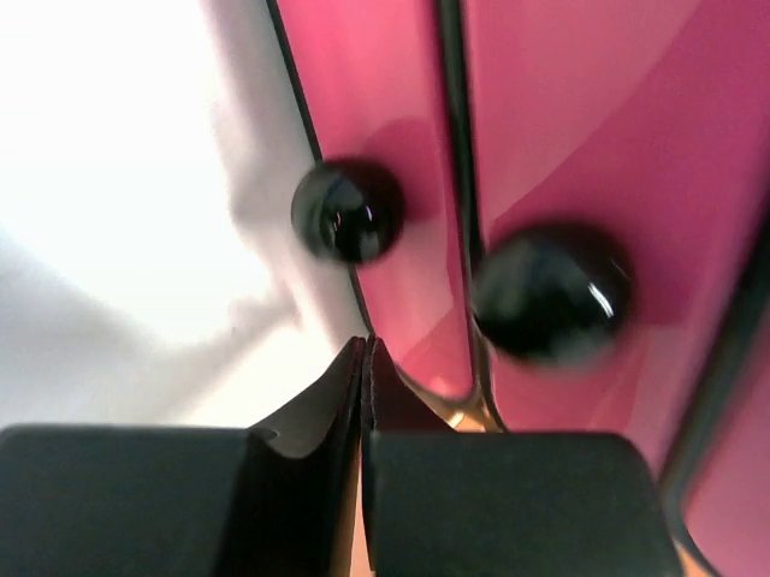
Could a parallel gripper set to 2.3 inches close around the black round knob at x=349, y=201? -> Yes
